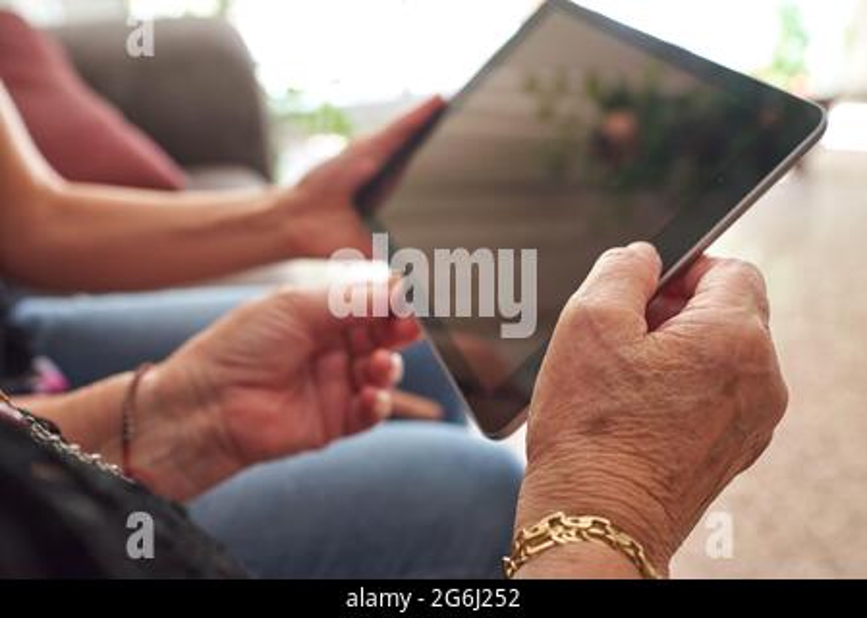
Measured in 3D, the distance from the spot at (860,190) to the gold chain bracelet at pixel (574,533) is thirty-two centimetres.
Of the spot at (860,190) and the gold chain bracelet at pixel (574,533), the one with the larger depth is the spot at (860,190).
When the spot at (810,481) and the spot at (642,340) are compared by camera distance, the farther is the spot at (810,481).
The vector from the spot at (810,481) to the spot at (642,340) has a length of nineteen centimetres.
